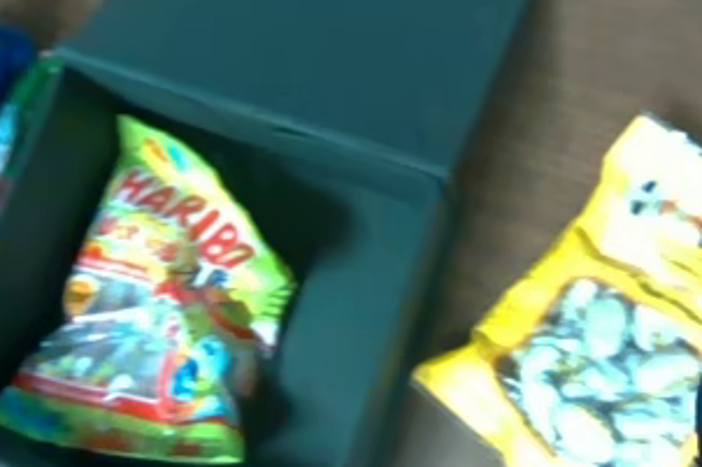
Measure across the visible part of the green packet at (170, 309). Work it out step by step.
True size: about 13.5 cm
Edges: (102, 452), (226, 193)
Size in pixels = sqrt((226 - 102)^2 + (452 - 193)^2) = 287 px
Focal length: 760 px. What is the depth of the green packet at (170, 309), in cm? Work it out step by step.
Distance = focal length * true size / size in pixels = 760 * 13.5 / 287 = 35.7 cm
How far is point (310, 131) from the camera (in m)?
0.323
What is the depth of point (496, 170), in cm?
38.0
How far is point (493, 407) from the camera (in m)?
0.329
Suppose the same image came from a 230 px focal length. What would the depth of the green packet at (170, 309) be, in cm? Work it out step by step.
Distance = focal length * true size / size in pixels = 230 * 13.5 / 287 = 10.8 cm
